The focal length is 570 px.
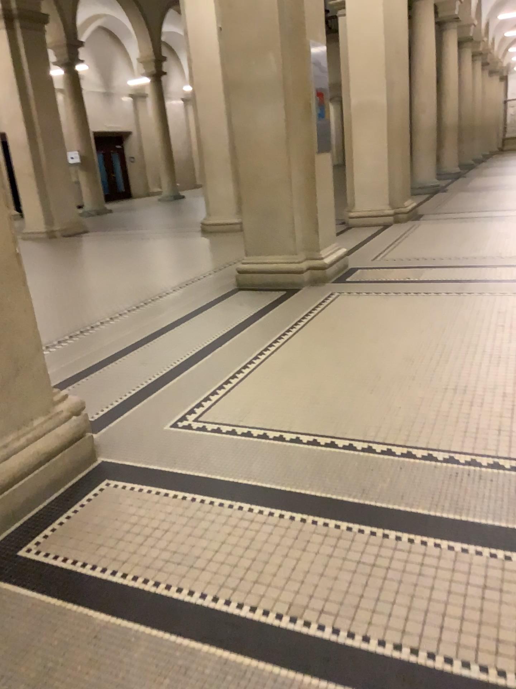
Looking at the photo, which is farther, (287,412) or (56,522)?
(287,412)

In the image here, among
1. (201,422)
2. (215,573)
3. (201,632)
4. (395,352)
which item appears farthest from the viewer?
(395,352)

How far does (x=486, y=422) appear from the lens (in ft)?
8.07

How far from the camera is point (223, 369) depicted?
3.46 metres

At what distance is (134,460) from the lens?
2477 mm

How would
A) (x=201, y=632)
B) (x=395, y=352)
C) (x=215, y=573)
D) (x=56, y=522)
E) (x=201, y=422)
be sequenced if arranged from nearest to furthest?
(x=201, y=632), (x=215, y=573), (x=56, y=522), (x=201, y=422), (x=395, y=352)

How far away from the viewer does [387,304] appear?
4.42 metres

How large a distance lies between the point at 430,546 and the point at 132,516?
3.39 ft

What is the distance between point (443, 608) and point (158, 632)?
0.77 m

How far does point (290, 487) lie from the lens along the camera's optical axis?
85.0 inches

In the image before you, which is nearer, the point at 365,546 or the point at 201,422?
the point at 365,546

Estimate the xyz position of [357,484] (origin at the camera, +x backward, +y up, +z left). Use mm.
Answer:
(-2127, -550, -375)

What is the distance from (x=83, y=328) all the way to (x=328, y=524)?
320 centimetres

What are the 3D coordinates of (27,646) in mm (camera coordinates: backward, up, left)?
(-1532, -829, 618)

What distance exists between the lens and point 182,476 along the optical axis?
2.31 m

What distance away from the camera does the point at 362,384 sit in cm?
300

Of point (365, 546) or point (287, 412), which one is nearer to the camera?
point (365, 546)

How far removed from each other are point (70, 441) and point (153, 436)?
1.42 ft

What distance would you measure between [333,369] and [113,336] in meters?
1.86

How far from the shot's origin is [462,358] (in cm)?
319

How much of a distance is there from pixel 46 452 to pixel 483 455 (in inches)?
67.2

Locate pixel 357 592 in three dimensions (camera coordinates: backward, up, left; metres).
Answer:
(-1.60, -0.72, -0.28)

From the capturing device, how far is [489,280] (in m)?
4.76
